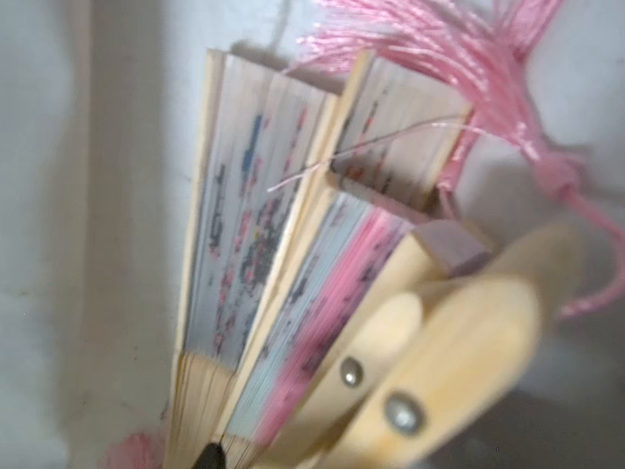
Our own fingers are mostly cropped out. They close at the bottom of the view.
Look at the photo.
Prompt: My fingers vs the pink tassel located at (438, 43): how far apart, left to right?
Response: 2.9 cm to the right

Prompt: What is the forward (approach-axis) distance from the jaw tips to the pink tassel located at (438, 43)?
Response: 2.5 cm

